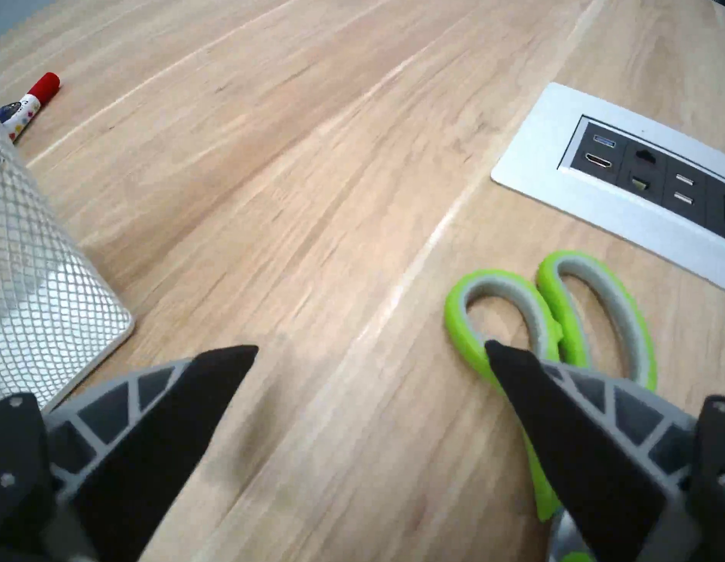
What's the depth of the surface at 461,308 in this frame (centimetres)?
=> The camera sees the surface at 461,308 at a depth of 14.1 cm.
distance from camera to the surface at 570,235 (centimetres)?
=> In camera coordinates, the surface at 570,235 has a depth of 17.1 cm.
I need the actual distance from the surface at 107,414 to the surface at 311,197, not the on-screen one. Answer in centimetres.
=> The surface at 107,414 and the surface at 311,197 sit about 14.1 cm from each other.
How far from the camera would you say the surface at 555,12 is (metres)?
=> The distance from the camera to the surface at 555,12 is 0.310 m.
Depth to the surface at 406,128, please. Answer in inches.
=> The surface at 406,128 sits 8.5 in from the camera.
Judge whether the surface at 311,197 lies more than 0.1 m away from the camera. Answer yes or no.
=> Yes.
